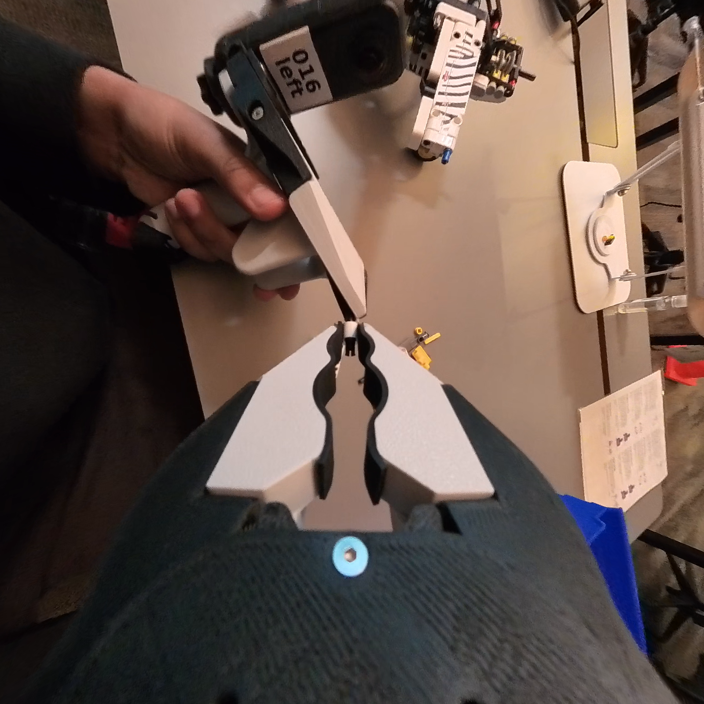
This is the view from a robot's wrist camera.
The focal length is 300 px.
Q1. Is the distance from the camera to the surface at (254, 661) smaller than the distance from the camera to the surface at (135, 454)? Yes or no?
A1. Yes

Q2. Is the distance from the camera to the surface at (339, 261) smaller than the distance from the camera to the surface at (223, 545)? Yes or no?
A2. No

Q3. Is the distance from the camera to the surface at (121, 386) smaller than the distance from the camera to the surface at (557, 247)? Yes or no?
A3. Yes

